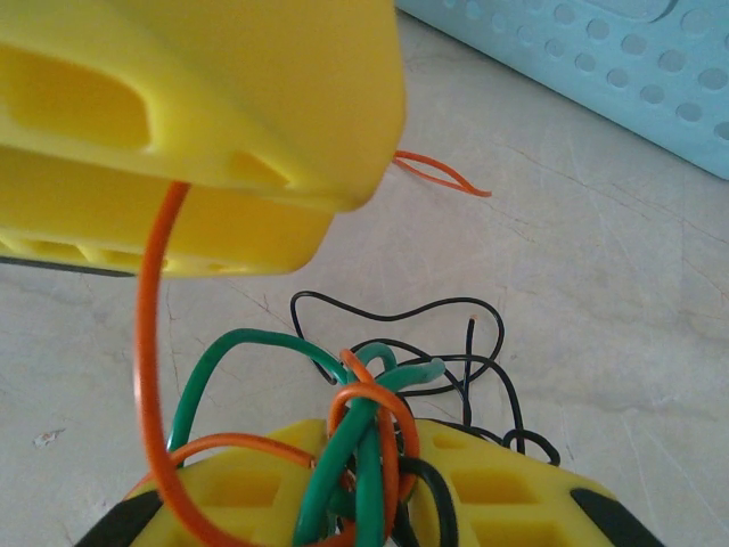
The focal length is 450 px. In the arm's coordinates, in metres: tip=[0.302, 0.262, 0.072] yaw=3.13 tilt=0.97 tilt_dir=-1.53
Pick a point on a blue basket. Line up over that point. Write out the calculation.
Blue basket: at (644, 62)
Going straight down, the gripper lands at: (366, 443)
Offset right in the image ≈ 0.103 m
Offset up in the image ≈ 0.134 m
Image right, in the arm's axes = (cos(yaw), sin(yaw)) = (cos(3.13), sin(3.13)) = (-1.000, 0.012)
Image up, in the arm's axes = (-sin(yaw), cos(yaw)) = (-0.012, -1.000)
Move = offset right · image right + offset up · image up = 0.103 · (-1.000, 0.012) + 0.134 · (-0.012, -1.000) = (-0.105, -0.133) m
New position = tip + move = (0.302, 0.262) + (-0.105, -0.133) = (0.197, 0.129) m
Distance to move = √((-0.105)² + (-0.133)²) = 0.169 m
Lined up before the move (within 0.02 m)? 0.169 ≥ 0.02, so no
